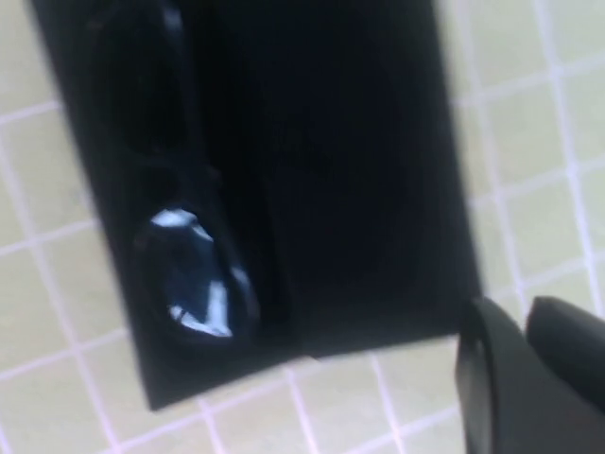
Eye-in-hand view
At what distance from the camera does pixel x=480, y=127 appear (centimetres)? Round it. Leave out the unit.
30
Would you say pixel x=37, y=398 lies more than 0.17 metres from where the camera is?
Yes.
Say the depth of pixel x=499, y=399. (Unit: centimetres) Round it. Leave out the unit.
7
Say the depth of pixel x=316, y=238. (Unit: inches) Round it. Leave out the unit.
9
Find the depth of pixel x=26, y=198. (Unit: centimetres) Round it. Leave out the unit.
22
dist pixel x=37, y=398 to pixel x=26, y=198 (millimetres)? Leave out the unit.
83
